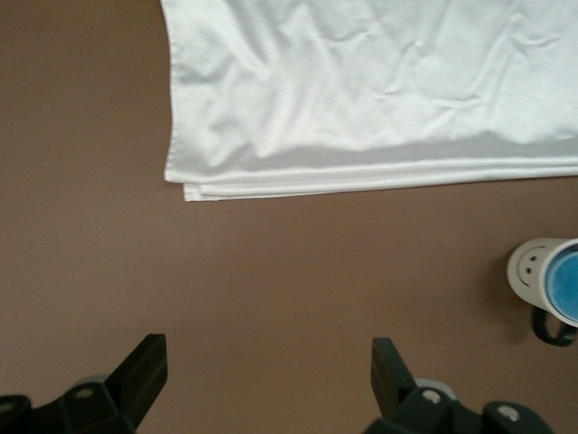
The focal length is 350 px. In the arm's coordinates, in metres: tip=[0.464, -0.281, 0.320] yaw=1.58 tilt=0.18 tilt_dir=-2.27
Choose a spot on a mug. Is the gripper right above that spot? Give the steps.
Mug: pixel (543, 266)
Going straight down, the gripper lands at: (317, 272)
Error right in the picture ~ 0.247 m
Error up in the picture ~ 0.015 m
Picture right, in the arm's axes = (cos(yaw), sin(yaw)) = (cos(1.58), sin(1.58)) = (-0.009, 1.000)
Picture up, in the arm's axes = (-sin(yaw), cos(yaw)) = (-1.000, -0.009)
Move = error right * picture right + error up * picture up = 0.247 * (-0.009, 1.000) + 0.015 * (-1.000, -0.009) = (-0.017, 0.247) m
Target = tip + move = (0.464, -0.281) + (-0.017, 0.247) = (0.447, -0.034) m
Distance to move = sqrt((-0.017)**2 + 0.247**2) = 0.248 m
Lined up (within 0.02 m)? 0.248 >= 0.02, so no
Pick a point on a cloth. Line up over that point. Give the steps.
Cloth: pixel (302, 97)
Going straight down, the gripper lands at: (317, 272)
Error right in the picture ~ -0.015 m
Error up in the picture ~ 0.243 m
Picture right, in the arm's axes = (cos(yaw), sin(yaw)) = (cos(1.58), sin(1.58)) = (-0.009, 1.000)
Picture up, in the arm's axes = (-sin(yaw), cos(yaw)) = (-1.000, -0.009)
Move = error right * picture right + error up * picture up = -0.015 * (-0.009, 1.000) + 0.243 * (-1.000, -0.009) = (-0.243, -0.017) m
Target = tip + move = (0.464, -0.281) + (-0.243, -0.017) = (0.221, -0.298) m
Distance to move = sqrt((-0.243)**2 + (-0.017)**2) = 0.244 m
Lined up before the move (within 0.02 m)? 0.244 >= 0.02, so no
